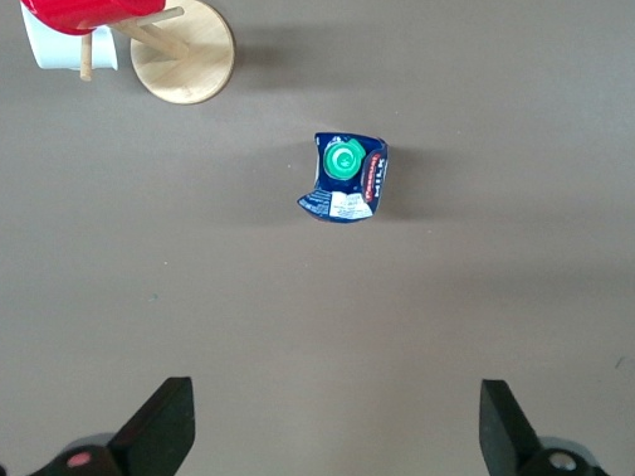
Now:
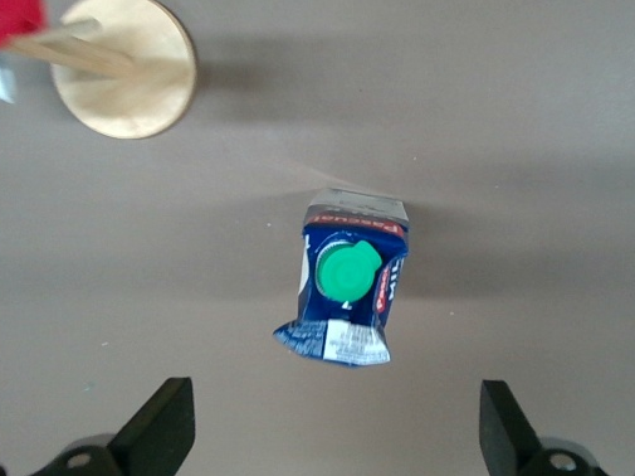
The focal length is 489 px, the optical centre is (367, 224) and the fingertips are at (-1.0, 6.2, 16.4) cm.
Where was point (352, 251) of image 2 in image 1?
[346, 146]
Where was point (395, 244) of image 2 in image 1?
[375, 143]
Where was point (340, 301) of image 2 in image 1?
[339, 179]
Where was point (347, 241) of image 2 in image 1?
[343, 140]
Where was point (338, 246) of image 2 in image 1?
[337, 143]
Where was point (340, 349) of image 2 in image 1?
[340, 210]
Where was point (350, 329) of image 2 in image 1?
[346, 198]
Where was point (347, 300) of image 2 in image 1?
[344, 178]
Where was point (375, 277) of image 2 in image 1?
[361, 163]
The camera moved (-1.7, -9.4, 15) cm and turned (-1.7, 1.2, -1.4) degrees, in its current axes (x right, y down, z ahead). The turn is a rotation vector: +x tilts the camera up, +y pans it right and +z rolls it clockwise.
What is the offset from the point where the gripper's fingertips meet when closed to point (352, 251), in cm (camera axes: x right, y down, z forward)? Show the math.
Match in image 1: (346, 146)
Lens distortion: small
Corrected for the turn = (346, 146) rotated by (1.7, -1.2, 1.4) degrees = (338, 130)
Shift in y = 130 - 251 = -121 px
Pixels from centre = 130 - 224 = -94 px
Depth = (focal length * move down - pixels from centre * move ahead) / shift = (489 * (-9.4) - (-94) * 15) / (-121) = (-4596.6 - (-1410)) / (-121) = -3186.6 / (-121) = 26.3 cm
Right of the camera = (x - centre x) * depth / focal length = (352 - 367) * 26.3 / 489 = -0.8 cm
Down from the camera = (y - centre y) * depth / focal length = (251 - 224) * 26.3 / 489 = 1.5 cm
Offset = (right, down, depth) - fingertips = (-0.8, 1.5, 26.3) - (-1.0, 6.2, 16.4) = (0.2, -4.7, 9.9) cm
Between the fingers? no
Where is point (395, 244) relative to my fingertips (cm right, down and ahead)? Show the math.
Match in image 1: (375, 143)
Lens distortion: small
Corrected for the turn = (375, 143) rotated by (1.7, -1.2, 1.4) degrees = (367, 128)
Shift in y = 128 - 244 = -116 px
Pixels from centre = 128 - 224 = -96 px
Depth = (focal length * move down - pixels from centre * move ahead) / shift = (489 * (-9.4) - (-96) * 15) / (-116) = (-4596.6 - (-1440)) / (-116) = -3156.6 / (-116) = 27.2 cm
Right of the camera = (x - centre x) * depth / focal length = (395 - 367) * 27.2 / 489 = 1.6 cm
Down from the camera = (y - centre y) * depth / focal length = (244 - 224) * 27.2 / 489 = 1.1 cm
Offset = (right, down, depth) - fingertips = (1.6, 1.1, 27.2) - (-1.0, 6.2, 16.4) = (2.6, -5.1, 10.8) cm
Between the fingers? no
